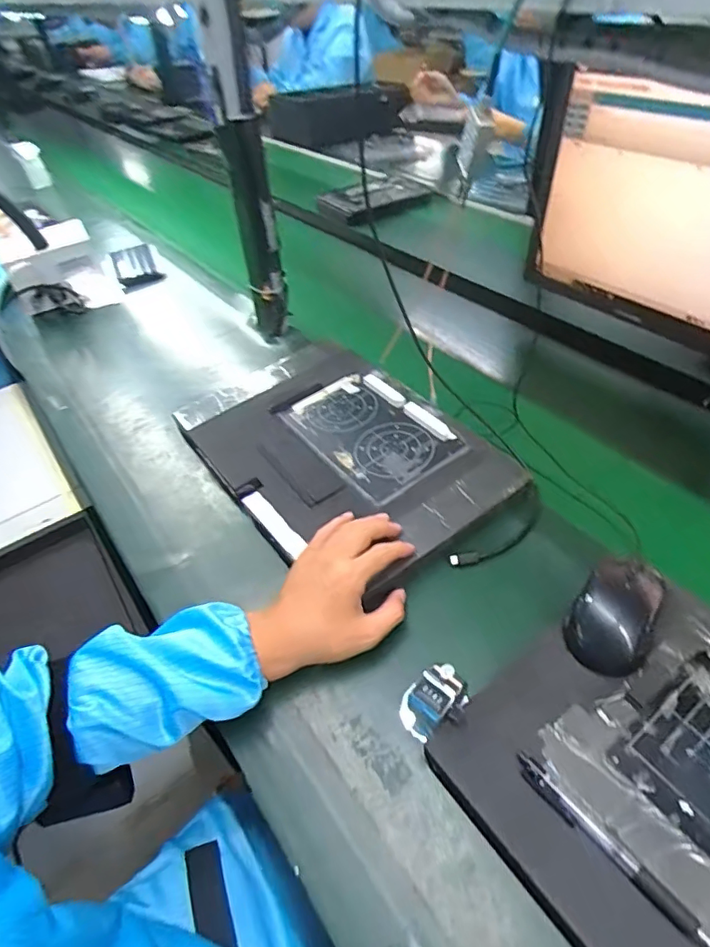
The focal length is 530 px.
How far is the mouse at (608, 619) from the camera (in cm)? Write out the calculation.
Opposite edges: (642, 563), (591, 671)
Physical size: about 10.4 cm
Size in pixels = sqrt((642 - 591)^2 + (671 - 563)^2) = 119 px
Depth = focal length * physical size / size in pixels = 530 * 10.4 / 119 = 46.3 cm
